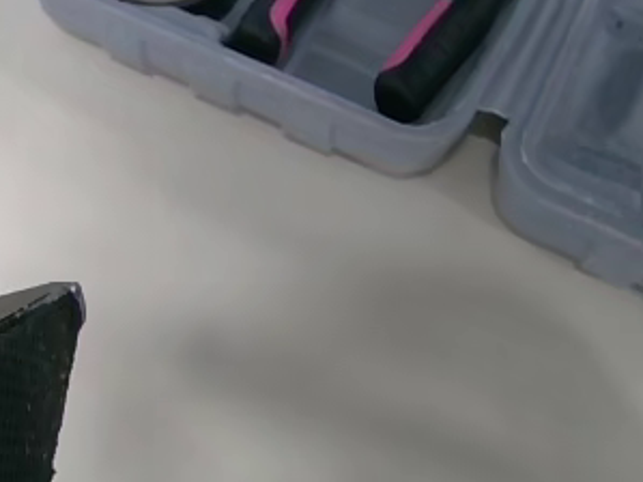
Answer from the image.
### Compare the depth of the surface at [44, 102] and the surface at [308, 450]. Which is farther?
the surface at [44, 102]

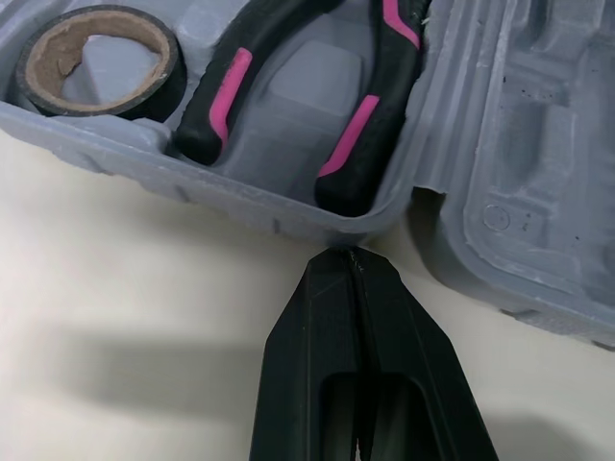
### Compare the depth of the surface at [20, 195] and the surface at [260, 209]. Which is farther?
the surface at [20, 195]

